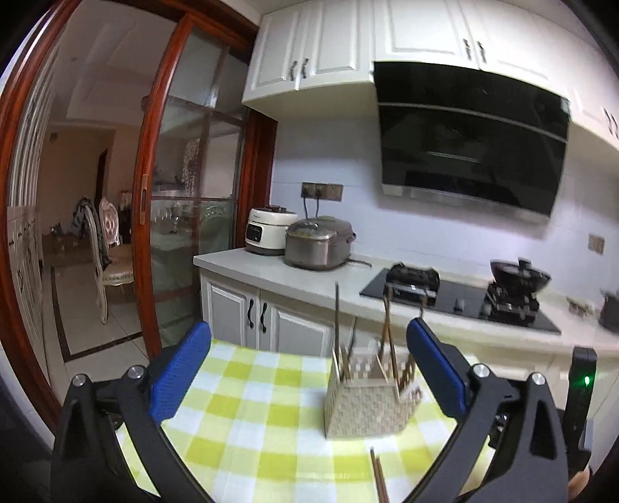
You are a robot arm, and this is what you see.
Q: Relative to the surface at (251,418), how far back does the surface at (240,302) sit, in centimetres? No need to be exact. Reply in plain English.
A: The extra depth of the surface at (240,302) over the surface at (251,418) is 62 cm.
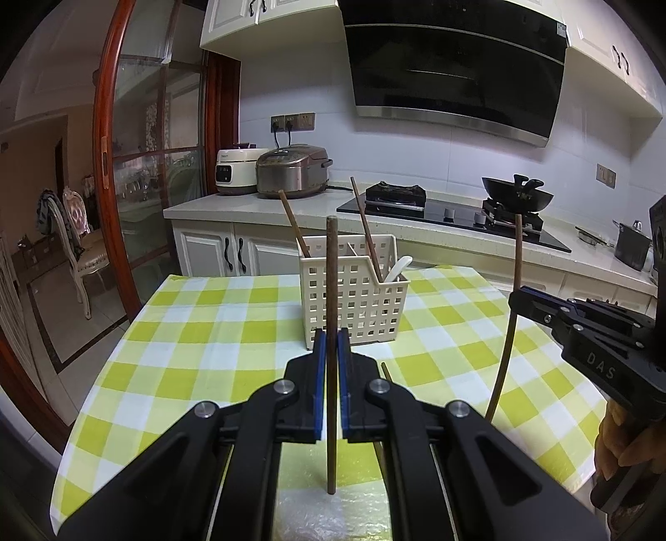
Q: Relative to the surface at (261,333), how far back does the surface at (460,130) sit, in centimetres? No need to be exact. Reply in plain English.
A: The extra depth of the surface at (460,130) over the surface at (261,333) is 55 cm.
